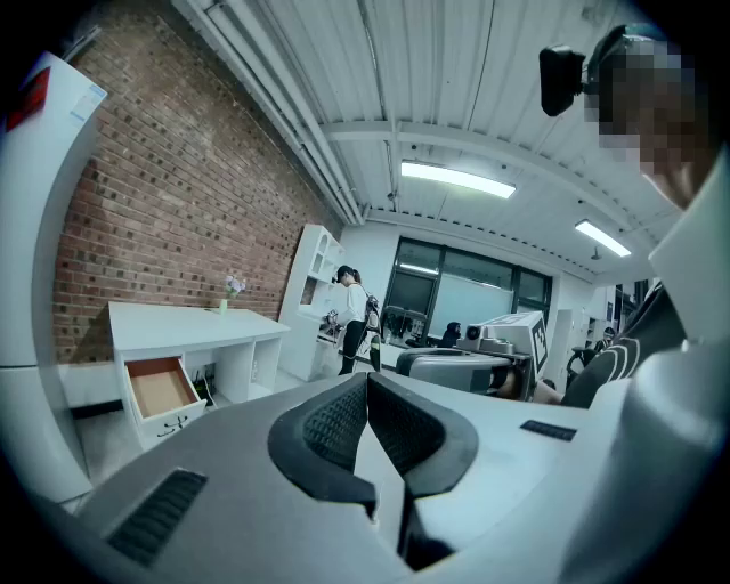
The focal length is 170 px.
Guess how far point (351,143) is from the lens. (in metres)

~1.82 metres

What depth would a depth sensor at the camera report for point (488,234)? (in metres)

~3.06 metres

From the camera, how far is point (371,273)? (in metres)

~3.41 metres

